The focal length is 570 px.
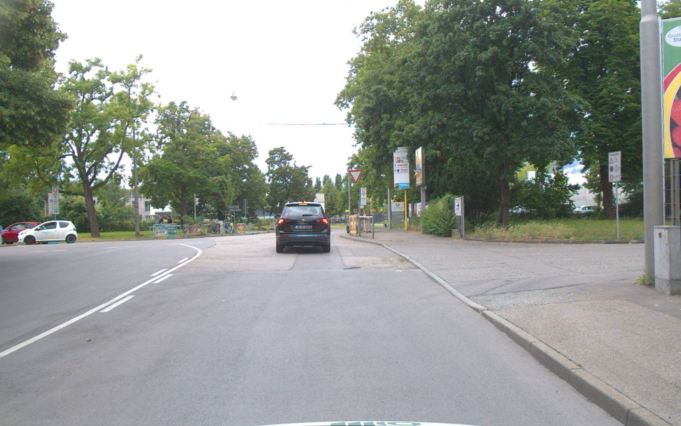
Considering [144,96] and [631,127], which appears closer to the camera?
[631,127]

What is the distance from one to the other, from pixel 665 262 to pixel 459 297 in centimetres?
311

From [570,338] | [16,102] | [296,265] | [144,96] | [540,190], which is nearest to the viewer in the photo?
[570,338]

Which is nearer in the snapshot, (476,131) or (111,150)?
(476,131)

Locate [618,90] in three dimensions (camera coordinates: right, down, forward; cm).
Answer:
(1475, -612, 3101)

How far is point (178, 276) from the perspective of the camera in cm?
1295

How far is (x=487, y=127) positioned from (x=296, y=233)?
8.87 meters

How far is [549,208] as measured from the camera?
3411cm

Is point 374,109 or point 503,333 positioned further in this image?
point 374,109

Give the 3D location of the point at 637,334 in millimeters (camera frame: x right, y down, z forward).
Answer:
(3050, 1245, 5989)

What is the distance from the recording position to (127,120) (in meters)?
42.4

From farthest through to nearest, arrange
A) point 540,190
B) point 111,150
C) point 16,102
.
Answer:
1. point 111,150
2. point 540,190
3. point 16,102

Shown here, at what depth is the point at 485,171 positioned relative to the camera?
94.1 ft

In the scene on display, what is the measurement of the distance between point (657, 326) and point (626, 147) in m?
29.0

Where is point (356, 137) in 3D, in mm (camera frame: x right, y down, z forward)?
(884, -5504, 46312)

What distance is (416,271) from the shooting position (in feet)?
42.8

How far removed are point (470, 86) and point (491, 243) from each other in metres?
6.63

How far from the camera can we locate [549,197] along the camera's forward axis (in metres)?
34.2

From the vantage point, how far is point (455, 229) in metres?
23.4

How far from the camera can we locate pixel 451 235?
2414 centimetres

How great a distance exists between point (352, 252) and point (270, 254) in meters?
2.62

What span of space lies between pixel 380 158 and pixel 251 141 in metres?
37.8

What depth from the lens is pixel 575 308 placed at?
7.45m
